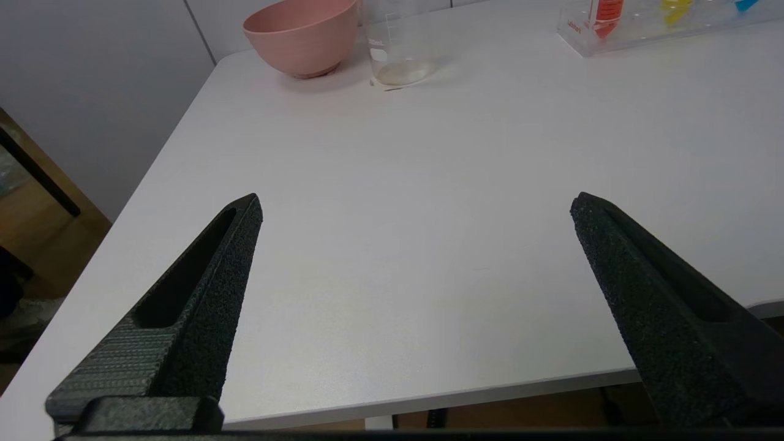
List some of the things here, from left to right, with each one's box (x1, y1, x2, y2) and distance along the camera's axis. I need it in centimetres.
- pink bowl: [243, 0, 358, 78], 45.1 cm
- clear glass beaker: [360, 0, 435, 86], 44.3 cm

